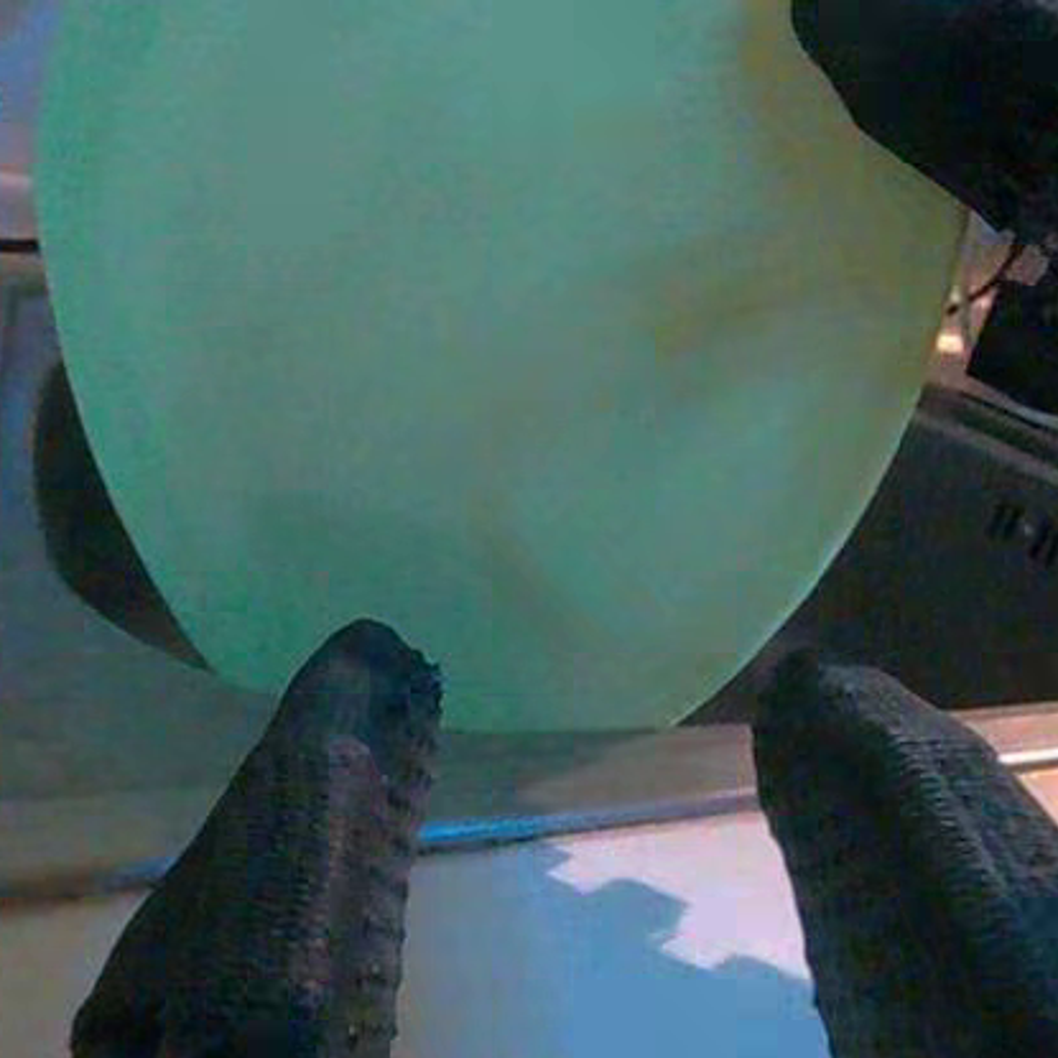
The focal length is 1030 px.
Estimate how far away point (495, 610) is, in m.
0.192
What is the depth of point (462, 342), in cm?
17.5
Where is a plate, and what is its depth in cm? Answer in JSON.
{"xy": [493, 358], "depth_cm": 17.5}
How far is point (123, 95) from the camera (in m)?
0.168
